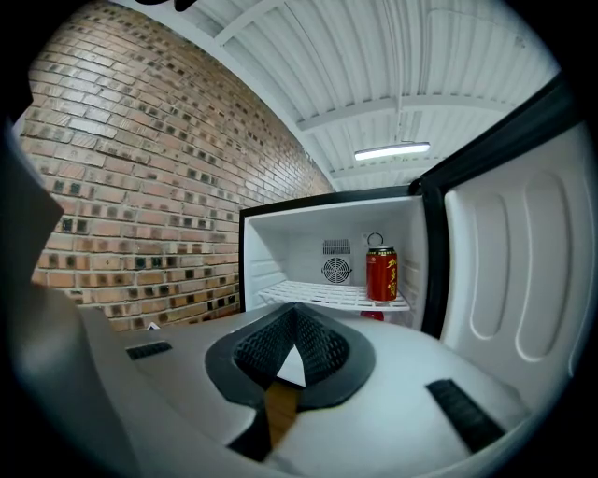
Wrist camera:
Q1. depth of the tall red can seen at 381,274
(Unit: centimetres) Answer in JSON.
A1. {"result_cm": 24.9}

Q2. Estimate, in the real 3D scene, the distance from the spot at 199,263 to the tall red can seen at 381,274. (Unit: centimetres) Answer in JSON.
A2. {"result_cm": 72.7}

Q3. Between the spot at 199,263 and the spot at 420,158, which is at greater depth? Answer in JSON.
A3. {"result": "spot at 420,158"}

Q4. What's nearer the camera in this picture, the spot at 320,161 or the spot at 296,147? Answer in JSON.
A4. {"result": "spot at 296,147"}

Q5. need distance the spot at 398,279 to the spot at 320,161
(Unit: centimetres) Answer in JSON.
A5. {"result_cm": 232.7}

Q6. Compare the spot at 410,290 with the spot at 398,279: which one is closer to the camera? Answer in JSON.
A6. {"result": "spot at 410,290"}

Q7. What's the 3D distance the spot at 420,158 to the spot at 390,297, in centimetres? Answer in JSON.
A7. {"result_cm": 338.8}

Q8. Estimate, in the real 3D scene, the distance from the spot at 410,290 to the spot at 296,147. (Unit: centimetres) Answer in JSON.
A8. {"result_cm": 170.0}

